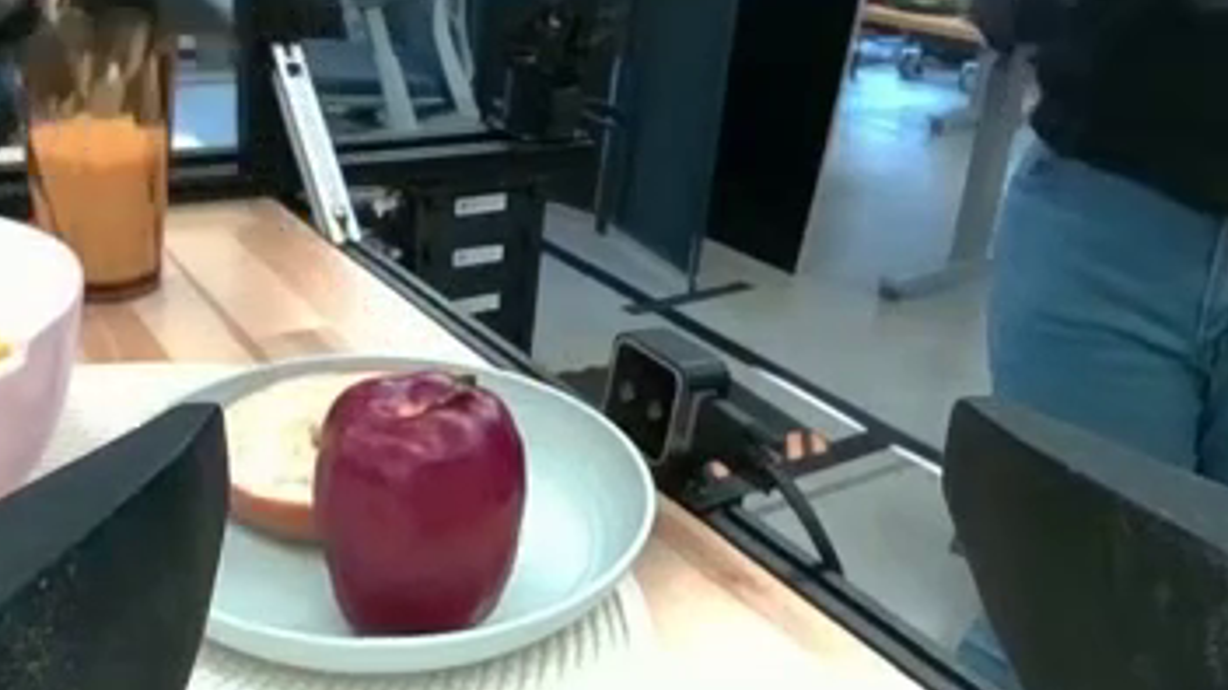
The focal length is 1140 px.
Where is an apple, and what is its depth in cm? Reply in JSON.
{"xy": [418, 474], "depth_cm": 32.4}
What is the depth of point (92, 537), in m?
0.078
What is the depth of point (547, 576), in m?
0.395
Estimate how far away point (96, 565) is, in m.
0.078
